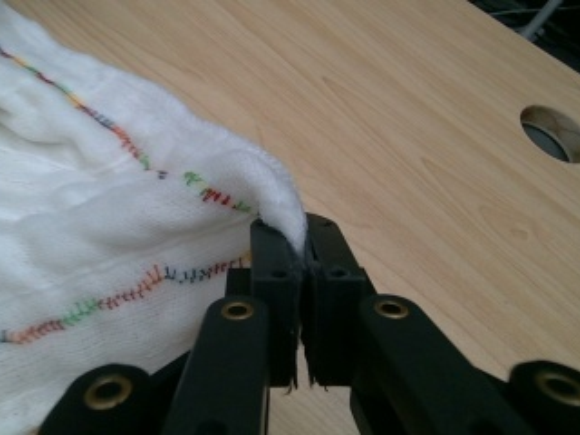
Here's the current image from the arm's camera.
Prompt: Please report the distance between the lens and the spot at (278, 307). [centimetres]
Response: Around 7.7 centimetres

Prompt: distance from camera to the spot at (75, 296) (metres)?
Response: Around 0.120 metres

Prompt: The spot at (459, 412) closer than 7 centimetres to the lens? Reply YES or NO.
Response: YES

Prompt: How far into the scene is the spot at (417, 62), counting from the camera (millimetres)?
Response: Around 272 millimetres

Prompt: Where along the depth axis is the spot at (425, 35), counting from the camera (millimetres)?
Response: Around 292 millimetres

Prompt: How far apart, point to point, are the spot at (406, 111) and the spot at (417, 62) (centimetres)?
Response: Around 5.3 centimetres

